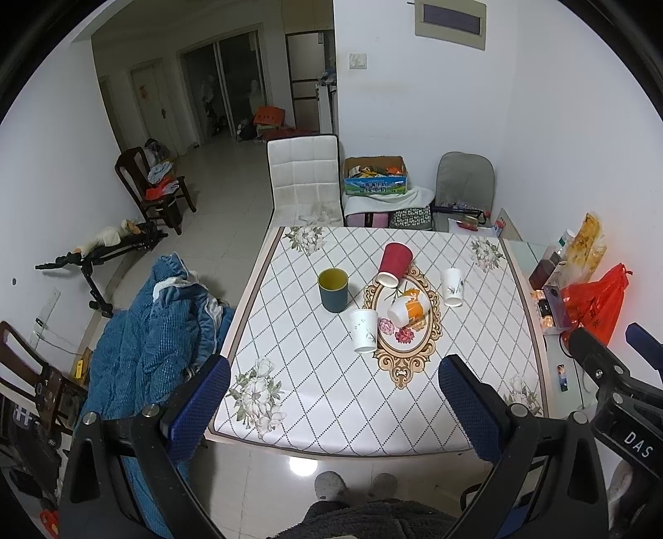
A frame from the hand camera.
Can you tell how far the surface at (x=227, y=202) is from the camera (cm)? 241 cm
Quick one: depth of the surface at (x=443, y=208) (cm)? 139 cm
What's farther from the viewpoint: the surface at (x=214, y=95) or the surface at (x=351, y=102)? The surface at (x=214, y=95)
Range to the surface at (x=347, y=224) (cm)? 142 cm
